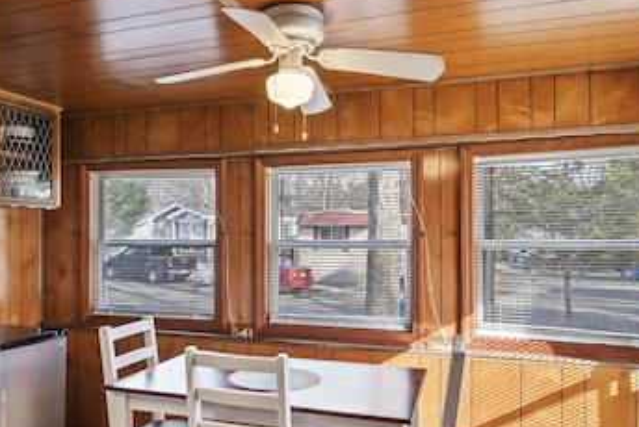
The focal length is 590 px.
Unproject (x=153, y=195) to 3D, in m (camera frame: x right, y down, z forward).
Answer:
(-1.15, -0.12, 4.02)

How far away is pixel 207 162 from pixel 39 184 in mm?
1056

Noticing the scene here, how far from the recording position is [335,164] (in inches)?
142

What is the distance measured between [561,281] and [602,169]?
62 centimetres

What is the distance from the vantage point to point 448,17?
247cm

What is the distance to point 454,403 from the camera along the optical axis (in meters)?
2.17

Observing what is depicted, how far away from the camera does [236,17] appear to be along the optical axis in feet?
5.78

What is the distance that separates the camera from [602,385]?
3.10 m

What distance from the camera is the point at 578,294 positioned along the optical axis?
323 centimetres

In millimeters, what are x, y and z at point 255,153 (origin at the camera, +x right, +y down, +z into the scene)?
(-407, -371, 3708)

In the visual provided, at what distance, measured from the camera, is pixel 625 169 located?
126 inches

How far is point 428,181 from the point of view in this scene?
343cm

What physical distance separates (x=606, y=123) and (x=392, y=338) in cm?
159

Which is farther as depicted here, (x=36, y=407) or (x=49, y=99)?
(x=49, y=99)

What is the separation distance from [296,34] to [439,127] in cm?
140

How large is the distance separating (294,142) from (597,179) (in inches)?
65.9

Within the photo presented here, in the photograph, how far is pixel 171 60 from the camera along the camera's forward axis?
2.95 m

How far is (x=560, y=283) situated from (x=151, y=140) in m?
2.65

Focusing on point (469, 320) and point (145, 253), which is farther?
point (145, 253)

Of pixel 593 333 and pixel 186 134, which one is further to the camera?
pixel 186 134

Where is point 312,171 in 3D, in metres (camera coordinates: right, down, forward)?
(-0.05, -0.25, 3.68)
